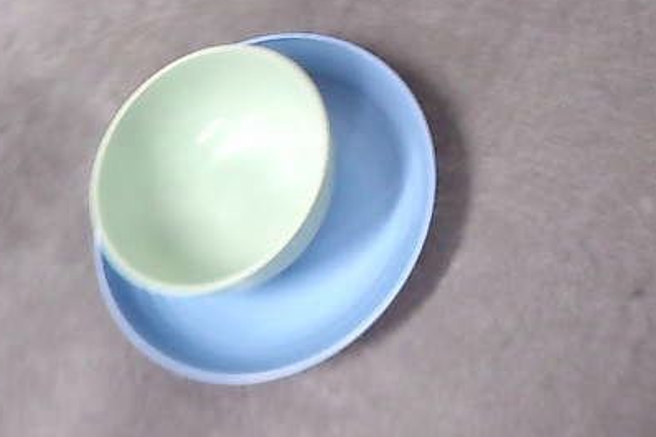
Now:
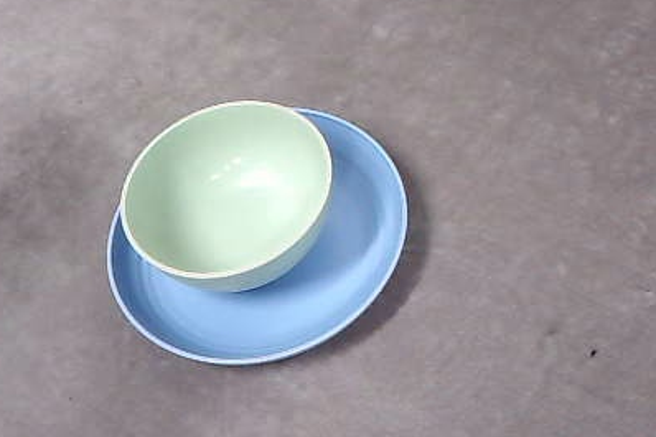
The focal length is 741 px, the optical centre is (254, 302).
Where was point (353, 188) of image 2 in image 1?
[367, 128]
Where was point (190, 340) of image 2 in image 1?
[201, 354]
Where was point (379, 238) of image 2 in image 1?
[406, 192]
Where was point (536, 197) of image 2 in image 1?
[605, 103]
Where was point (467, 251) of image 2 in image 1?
[518, 192]
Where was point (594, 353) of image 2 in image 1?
out of view
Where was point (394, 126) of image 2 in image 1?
[413, 29]
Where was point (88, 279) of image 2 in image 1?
[88, 278]
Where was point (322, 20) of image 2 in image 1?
out of view
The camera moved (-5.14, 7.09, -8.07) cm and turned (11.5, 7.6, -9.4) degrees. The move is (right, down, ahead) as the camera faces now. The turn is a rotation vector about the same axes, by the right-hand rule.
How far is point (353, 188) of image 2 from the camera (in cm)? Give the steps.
In image 1: (367, 128)
Lens distortion: small
Without the rotation = (367, 128) rotated by (-11.5, -7.6, 9.4) degrees = (280, 293)
Parallax in y = 293 − 188 = 105 px
Pixels from centre = 293 − 302 = -9 px
Depth = (focal length × move down − pixels from centre × move ahead) / parallax = (741 × 7.09 − (-9) × (-8.07)) / 105 = (5253.69 − 72.63) / 105 = 5181.06 / 105 = 49.3 cm
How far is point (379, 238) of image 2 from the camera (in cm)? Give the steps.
In image 1: (406, 192)
Lens distortion: small
Without the rotation = (406, 192) rotated by (-11.5, -7.6, 9.4) degrees = (309, 359)
Parallax in y = 359 − 238 = 121 px
Pixels from centre = 359 − 302 = 57 px
Depth = (focal length × move down − pixels from centre × move ahead) / parallax = (741 × 7.09 − 57 × (-8.07)) / 121 = (5253.69 − (-459.99)) / 121 = 5713.68 / 121 = 47.2 cm
